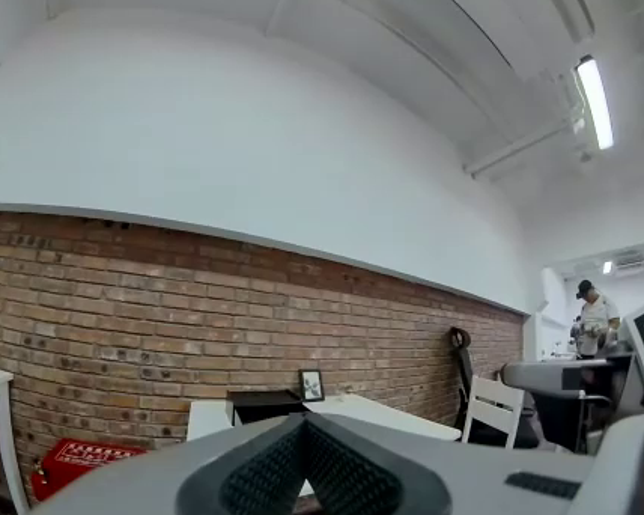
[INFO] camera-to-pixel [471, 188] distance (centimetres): 221.6
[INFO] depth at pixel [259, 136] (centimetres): 104.1
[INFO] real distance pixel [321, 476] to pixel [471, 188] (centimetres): 279.7
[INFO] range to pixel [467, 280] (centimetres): 165.1
